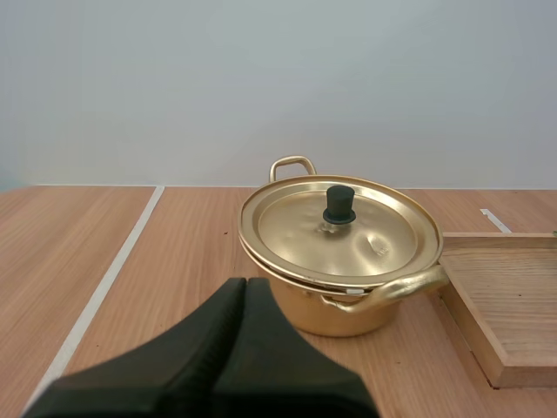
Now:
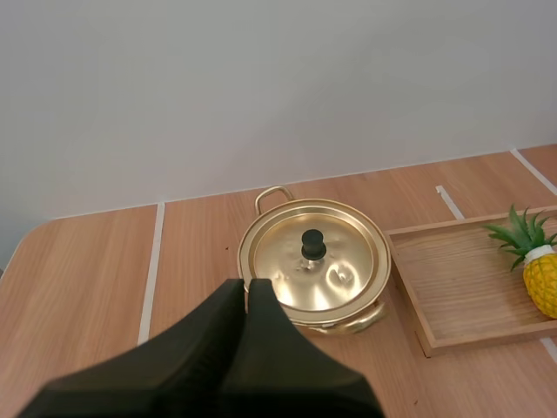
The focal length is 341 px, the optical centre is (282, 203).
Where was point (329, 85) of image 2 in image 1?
[369, 69]
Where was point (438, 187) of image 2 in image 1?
[483, 210]
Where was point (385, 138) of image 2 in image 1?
[423, 148]
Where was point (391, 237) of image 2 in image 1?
hidden
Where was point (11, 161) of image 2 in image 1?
[10, 101]
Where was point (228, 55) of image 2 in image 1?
[267, 13]
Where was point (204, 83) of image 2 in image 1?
[236, 42]
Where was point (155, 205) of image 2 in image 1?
[153, 187]
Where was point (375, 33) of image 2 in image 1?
[425, 14]
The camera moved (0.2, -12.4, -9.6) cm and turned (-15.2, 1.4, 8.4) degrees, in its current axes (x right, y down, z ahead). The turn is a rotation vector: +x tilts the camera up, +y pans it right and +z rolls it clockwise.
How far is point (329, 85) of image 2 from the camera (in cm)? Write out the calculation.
Match in image 1: (369, 69)
Lens distortion: small
With the camera's turn undone = (369, 69) rotated by (15.2, -1.4, -8.4) degrees = (343, -63)
Shift in y = -63 − 85 = -148 px
Pixels from centre = -63 − 203 = -266 px
Depth = (focal length × move down − pixels from centre × move ahead) / shift = (341 × (-12.4) − (-266) × (-9.6)) / (-148) = (-4228.4 − 2553.6) / (-148) = -6782 / (-148) = 45.8 cm
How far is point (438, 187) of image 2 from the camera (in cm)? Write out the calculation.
Match in image 1: (483, 210)
Lens distortion: small
With the camera's turn undone = (483, 210) rotated by (15.2, -1.4, -8.4) degrees = (472, 88)
Shift in y = 88 − 187 = -99 px
Pixels from centre = 88 − 203 = -115 px
Depth = (focal length × move down − pixels from centre × move ahead) / shift = (341 × (-12.4) − (-115) × (-9.6)) / (-99) = (-4228.4 − 1104) / (-99) = -5332.4 / (-99) = 53.9 cm
